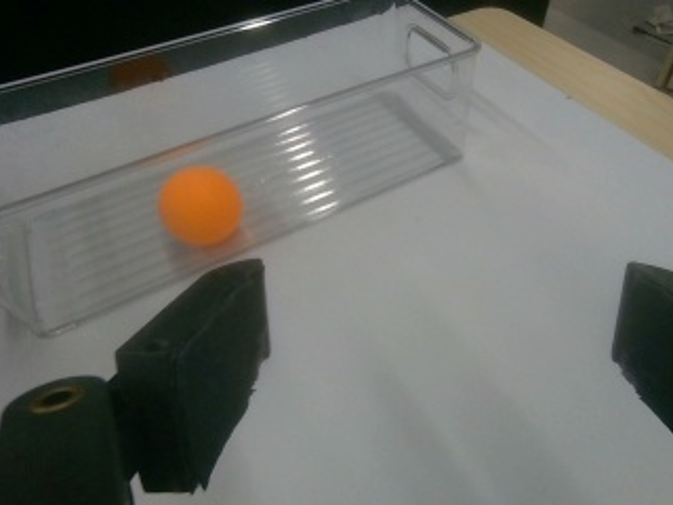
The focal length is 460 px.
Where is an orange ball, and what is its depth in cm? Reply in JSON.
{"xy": [200, 196], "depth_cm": 21.9}
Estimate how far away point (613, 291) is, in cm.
22.9
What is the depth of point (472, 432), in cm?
18.6
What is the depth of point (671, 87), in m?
1.535
